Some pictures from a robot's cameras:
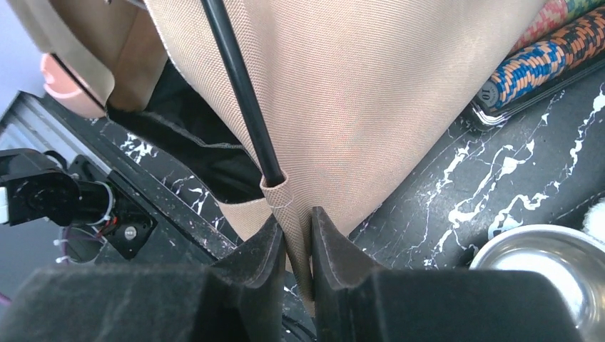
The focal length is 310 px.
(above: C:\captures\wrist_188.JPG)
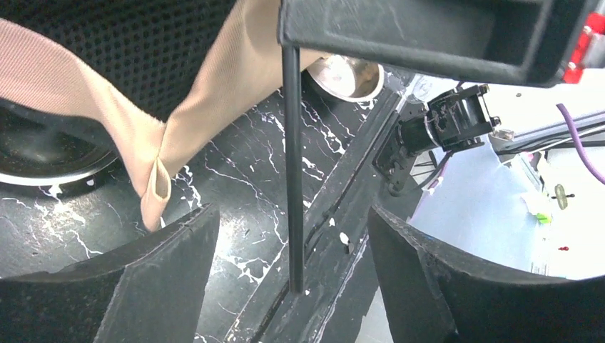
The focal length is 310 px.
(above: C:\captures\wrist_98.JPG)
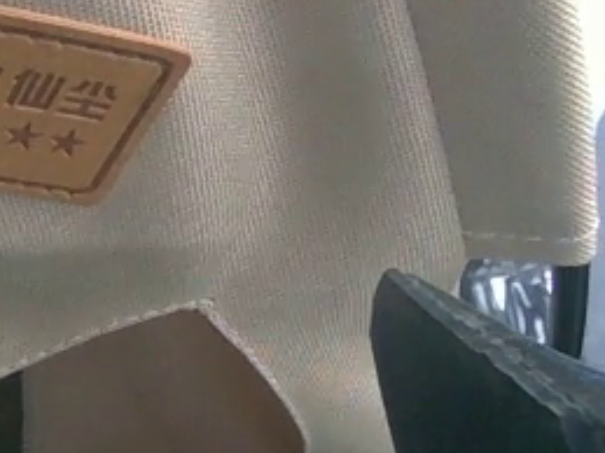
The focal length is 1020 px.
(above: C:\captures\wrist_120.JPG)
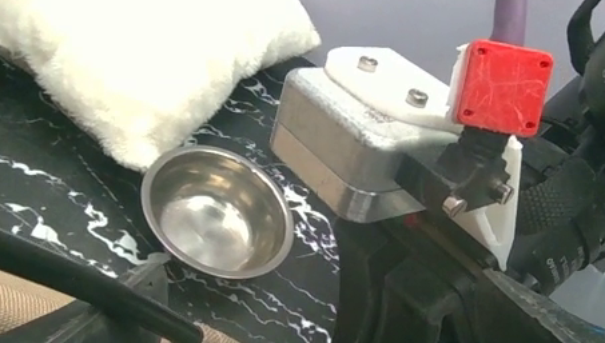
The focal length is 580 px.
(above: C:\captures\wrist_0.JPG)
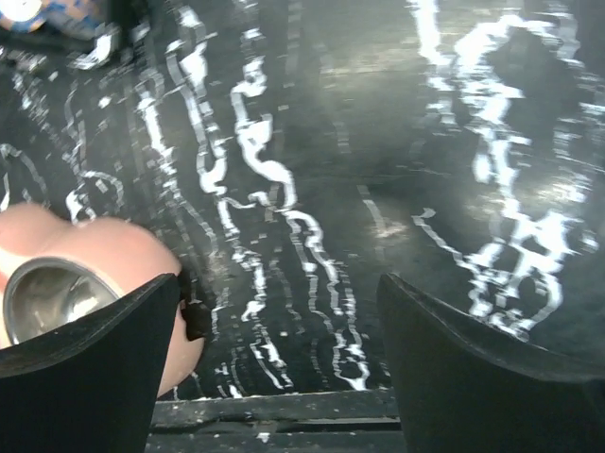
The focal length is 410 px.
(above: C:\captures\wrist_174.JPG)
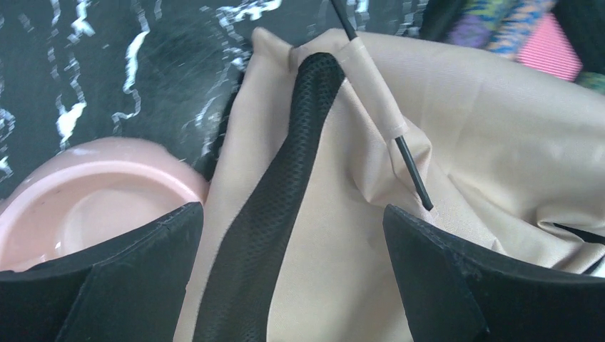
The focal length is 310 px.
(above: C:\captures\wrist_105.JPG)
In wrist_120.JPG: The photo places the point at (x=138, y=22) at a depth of 138 mm.
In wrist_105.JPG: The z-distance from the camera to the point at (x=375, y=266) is 300 mm.
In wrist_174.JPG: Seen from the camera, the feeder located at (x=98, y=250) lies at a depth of 294 mm.
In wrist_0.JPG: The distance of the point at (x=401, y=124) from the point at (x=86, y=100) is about 388 mm.
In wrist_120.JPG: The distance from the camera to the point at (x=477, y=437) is 114 mm.
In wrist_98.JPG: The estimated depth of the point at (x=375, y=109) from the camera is 519 mm.
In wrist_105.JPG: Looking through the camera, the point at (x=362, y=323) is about 304 mm away.
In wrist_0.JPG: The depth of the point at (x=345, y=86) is 149 mm.
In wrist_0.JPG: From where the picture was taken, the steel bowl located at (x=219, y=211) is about 530 mm away.
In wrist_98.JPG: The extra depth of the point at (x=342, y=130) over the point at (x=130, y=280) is 396 mm.
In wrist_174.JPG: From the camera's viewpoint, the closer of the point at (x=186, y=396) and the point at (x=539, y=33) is the point at (x=539, y=33).
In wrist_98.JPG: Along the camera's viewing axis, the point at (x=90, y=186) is 279 mm out.
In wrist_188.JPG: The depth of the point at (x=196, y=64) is 111 mm.
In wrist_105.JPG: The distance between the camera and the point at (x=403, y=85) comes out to 250 mm.
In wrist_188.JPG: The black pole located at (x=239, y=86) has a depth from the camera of 97 mm.
